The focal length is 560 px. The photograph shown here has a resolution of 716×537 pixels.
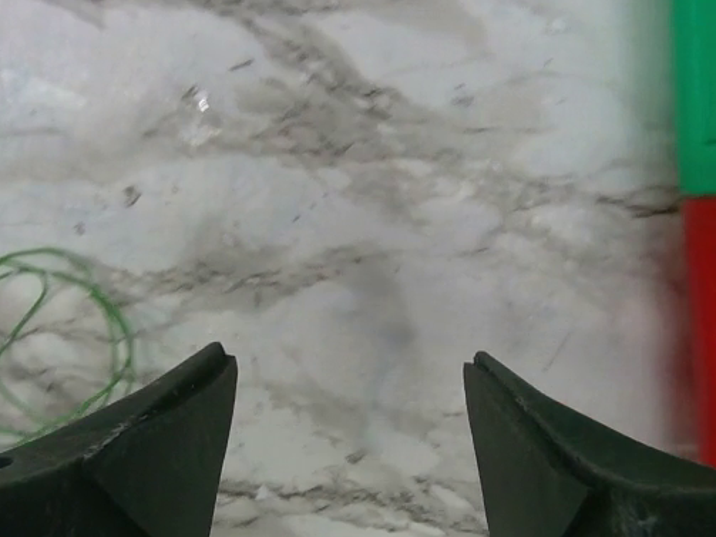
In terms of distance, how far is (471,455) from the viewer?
227mm

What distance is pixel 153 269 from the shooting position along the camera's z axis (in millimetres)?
223

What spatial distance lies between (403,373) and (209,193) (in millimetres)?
104

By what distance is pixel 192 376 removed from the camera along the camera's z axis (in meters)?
0.122

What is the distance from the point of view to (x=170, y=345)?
0.227m

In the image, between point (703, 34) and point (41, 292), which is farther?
point (41, 292)

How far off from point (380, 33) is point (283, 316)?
112 mm

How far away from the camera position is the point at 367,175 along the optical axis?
0.211m

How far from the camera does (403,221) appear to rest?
0.213 m

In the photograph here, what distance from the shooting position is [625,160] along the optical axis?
0.671 ft

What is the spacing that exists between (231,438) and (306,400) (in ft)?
0.120

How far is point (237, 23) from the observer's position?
8.09 inches

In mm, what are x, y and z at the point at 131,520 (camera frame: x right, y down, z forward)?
(-35, 39, 85)

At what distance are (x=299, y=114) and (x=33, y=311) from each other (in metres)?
0.135

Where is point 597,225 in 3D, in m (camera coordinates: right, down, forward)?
(0.090, -0.016, 0.209)

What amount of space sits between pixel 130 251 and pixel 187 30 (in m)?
0.086

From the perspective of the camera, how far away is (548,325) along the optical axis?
0.216 meters

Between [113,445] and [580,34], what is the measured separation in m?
0.197

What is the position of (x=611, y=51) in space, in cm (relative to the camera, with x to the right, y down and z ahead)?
(9.0, -7.7, 19.9)

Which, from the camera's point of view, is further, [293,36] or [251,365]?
[251,365]

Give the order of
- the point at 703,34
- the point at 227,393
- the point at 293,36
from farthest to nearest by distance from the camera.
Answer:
the point at 293,36 → the point at 703,34 → the point at 227,393

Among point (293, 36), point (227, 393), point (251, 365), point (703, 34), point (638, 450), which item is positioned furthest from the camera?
point (251, 365)

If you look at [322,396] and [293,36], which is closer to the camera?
[293,36]
